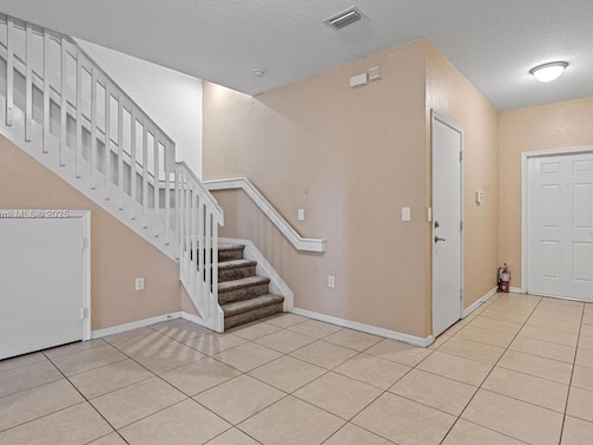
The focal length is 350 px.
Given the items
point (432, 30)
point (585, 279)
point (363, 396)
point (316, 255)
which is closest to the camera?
point (363, 396)

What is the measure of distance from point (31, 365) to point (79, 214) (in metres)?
1.26

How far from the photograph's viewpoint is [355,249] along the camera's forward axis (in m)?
3.57

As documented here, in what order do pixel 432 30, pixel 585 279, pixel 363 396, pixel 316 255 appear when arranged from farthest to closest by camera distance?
pixel 585 279, pixel 316 255, pixel 432 30, pixel 363 396

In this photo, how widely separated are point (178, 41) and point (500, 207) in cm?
486

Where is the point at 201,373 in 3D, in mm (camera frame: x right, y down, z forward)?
(-701, 1105, 2576)

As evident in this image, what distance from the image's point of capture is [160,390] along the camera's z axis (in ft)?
7.68

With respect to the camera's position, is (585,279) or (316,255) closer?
(316,255)

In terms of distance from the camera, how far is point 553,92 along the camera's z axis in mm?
4331

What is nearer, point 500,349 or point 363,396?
point 363,396

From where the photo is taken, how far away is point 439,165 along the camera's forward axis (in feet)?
10.9

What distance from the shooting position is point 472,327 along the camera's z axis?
3615 mm

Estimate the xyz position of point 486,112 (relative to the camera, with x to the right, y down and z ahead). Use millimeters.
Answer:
(2551, -1479, 4652)

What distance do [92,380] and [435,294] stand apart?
2.87 meters

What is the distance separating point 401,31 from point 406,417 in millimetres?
2866

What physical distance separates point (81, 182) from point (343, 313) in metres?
2.83

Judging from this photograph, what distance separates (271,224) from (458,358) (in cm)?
245

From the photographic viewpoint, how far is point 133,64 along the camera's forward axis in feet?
15.8

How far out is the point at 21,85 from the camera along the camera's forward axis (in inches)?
124

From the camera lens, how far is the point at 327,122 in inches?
148

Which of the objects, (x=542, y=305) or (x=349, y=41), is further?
(x=542, y=305)

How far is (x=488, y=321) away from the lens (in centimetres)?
380

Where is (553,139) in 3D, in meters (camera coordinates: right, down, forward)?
(3.53, -1.14, 4.77)
